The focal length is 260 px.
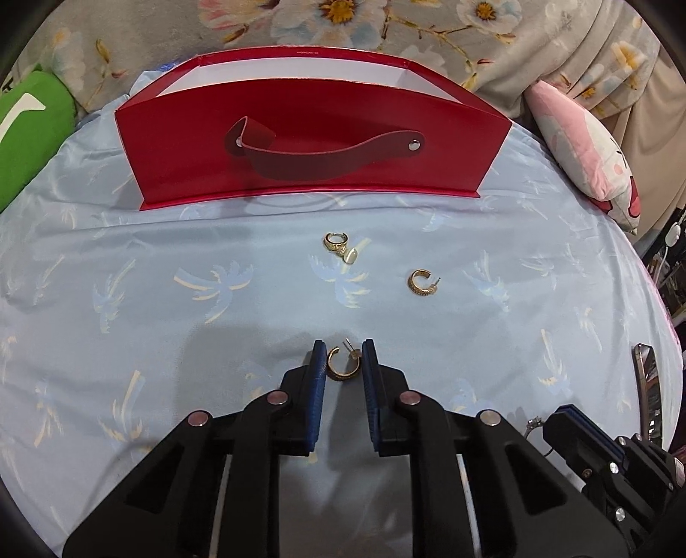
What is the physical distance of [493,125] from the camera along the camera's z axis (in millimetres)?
174

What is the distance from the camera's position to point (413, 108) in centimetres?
15.8

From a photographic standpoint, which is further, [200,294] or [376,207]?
[376,207]

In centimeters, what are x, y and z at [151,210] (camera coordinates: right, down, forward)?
(-15.8, -5.6, 17.0)

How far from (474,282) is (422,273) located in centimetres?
4.2

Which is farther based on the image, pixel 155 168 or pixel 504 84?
pixel 504 84

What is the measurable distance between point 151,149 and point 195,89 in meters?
0.06

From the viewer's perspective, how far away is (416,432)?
6.3 centimetres

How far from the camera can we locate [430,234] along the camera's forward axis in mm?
192

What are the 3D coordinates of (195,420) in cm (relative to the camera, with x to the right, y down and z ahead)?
(-4.3, 4.1, 6.0)

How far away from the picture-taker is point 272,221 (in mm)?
176

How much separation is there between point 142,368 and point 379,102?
22.0 centimetres

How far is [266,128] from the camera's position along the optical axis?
0.483ft

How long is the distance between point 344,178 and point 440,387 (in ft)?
0.55

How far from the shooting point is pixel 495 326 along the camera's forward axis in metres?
0.15

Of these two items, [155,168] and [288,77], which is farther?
[288,77]

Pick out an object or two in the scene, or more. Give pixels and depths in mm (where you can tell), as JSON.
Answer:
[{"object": "bedsheet", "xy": [129, 301], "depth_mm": 125}, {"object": "hoop earring", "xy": [339, 365]}, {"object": "red box", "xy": [313, 146], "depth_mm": 173}]

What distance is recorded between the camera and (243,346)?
125 millimetres
